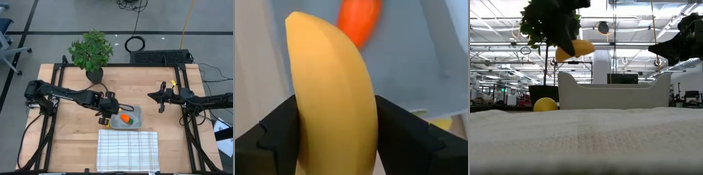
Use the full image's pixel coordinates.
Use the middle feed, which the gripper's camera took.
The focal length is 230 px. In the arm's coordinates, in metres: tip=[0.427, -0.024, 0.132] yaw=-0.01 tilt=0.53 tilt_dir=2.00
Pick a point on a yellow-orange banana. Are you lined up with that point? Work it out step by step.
Yellow-orange banana: pixel (330, 94)
Spot straight below the gripper: (339, 107)
Error right in the picture ≈ 0.002 m
Error up in the picture ≈ 0.006 m
Picture right, in the arm's axes = (cos(yaw), sin(yaw)) = (cos(-0.01), sin(-0.01)) = (1.000, -0.010)
Picture up, in the arm's axes = (-sin(yaw), cos(yaw)) = (0.010, 1.000)
Move = error right × picture right + error up × picture up = 0.002 × (1.000, -0.010) + 0.006 × (0.010, 1.000) = (0.002, 0.006) m
Target = tip + move = (0.427, -0.024) + (0.002, 0.006) = (0.429, -0.018) m
Distance to move = √(0.002² + 0.006²) = 0.006 m
Lined up (within 0.02 m)? 0.006 < 0.02, so yes
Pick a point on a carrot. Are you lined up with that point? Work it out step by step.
Carrot: pixel (360, 8)
Spot straight below the gripper: (339, 107)
Error right in the picture ≈ 0.006 m
Error up in the picture ≈ 0.084 m
Picture right, in the arm's axes = (cos(yaw), sin(yaw)) = (cos(-0.01), sin(-0.01)) = (1.000, -0.010)
Picture up, in the arm's axes = (-sin(yaw), cos(yaw)) = (0.010, 1.000)
Move = error right × picture right + error up × picture up = 0.006 × (1.000, -0.010) + 0.084 × (0.010, 1.000) = (0.007, 0.084) m
Target = tip + move = (0.427, -0.024) + (0.007, 0.084) = (0.434, 0.060) m
Distance to move = √(0.007² + 0.084²) = 0.084 m
Lined up (within 0.02 m)? 0.084 ≥ 0.02, so no
